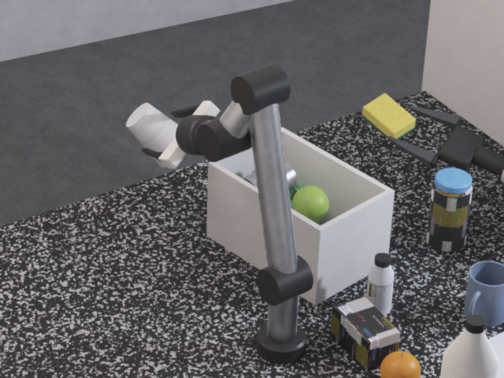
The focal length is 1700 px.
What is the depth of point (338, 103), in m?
5.019
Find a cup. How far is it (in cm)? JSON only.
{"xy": [152, 128], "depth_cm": 312.0}
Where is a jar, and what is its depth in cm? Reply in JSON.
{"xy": [450, 209], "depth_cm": 325.9}
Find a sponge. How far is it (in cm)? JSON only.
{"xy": [388, 117], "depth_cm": 340.9}
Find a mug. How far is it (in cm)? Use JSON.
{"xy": [486, 292], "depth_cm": 308.6}
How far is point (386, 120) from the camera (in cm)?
340.4
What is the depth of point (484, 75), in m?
3.642
